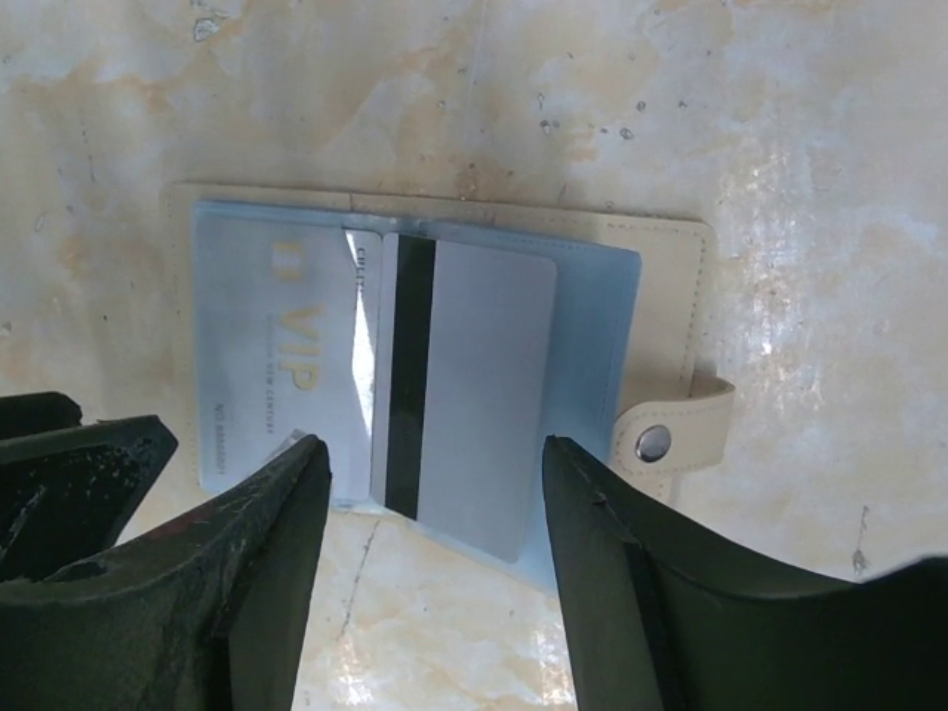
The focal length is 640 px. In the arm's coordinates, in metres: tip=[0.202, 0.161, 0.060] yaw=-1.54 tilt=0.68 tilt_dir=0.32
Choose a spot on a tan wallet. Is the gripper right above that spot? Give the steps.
Tan wallet: pixel (674, 400)
Spot straight below the gripper: (468, 404)
Error right in the picture ≈ 0.057 m
Error up in the picture ≈ 0.004 m
Picture right, in the arm's axes = (cos(yaw), sin(yaw)) = (cos(-1.54), sin(-1.54)) = (0.031, -1.000)
Picture up, in the arm's axes = (-sin(yaw), cos(yaw)) = (1.000, 0.031)
Move = error right × picture right + error up × picture up = 0.057 × (0.031, -1.000) + 0.004 × (1.000, 0.031) = (0.006, -0.057) m
Goal = tip + move = (0.202, 0.161) + (0.006, -0.057) = (0.208, 0.104) m
Distance to move = √(0.006² + (-0.057)²) = 0.057 m
Lined up (within 0.02 m)? 0.057 ≥ 0.02, so no
